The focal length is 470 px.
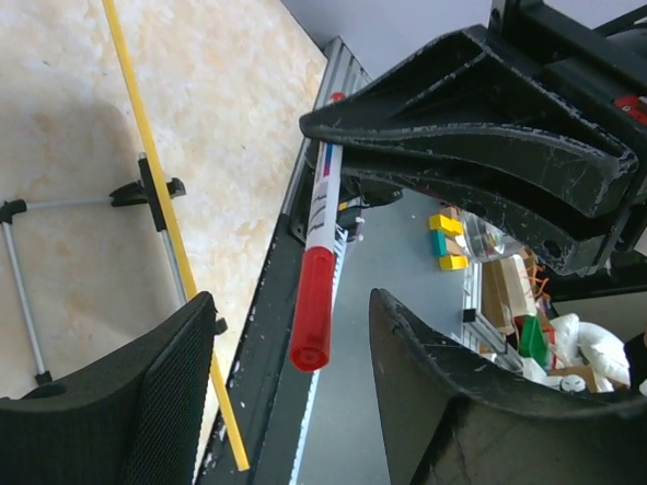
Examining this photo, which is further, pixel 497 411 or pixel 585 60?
pixel 585 60

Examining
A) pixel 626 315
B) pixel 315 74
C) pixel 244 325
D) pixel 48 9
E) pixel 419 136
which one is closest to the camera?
pixel 419 136

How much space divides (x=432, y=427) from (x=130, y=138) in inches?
17.80

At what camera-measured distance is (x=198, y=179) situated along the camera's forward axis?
51.5 centimetres

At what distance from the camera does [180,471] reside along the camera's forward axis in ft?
0.31

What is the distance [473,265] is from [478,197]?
931 millimetres

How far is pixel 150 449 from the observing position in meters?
0.08

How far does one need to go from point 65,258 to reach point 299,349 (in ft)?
1.05

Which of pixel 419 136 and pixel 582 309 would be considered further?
pixel 582 309

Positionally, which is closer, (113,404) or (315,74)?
(113,404)

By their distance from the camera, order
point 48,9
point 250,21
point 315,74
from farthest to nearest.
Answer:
point 315,74 > point 250,21 > point 48,9

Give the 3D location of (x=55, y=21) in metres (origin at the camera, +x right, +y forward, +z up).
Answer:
(-0.249, 0.418, 0.205)

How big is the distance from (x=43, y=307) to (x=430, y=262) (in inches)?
27.55

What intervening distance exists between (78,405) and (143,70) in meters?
0.50

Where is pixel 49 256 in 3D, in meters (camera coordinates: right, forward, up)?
(-0.225, 0.373, -0.012)

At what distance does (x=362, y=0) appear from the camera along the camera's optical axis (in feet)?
2.53

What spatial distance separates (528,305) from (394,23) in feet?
4.25

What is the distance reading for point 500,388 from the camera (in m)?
0.08

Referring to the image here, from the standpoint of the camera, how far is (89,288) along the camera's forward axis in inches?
15.51

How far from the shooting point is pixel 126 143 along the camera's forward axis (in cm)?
45.2

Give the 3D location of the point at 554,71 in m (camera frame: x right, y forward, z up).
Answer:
(0.079, 0.166, 0.058)

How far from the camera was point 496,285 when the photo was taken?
1804mm

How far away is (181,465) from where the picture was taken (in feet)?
0.32
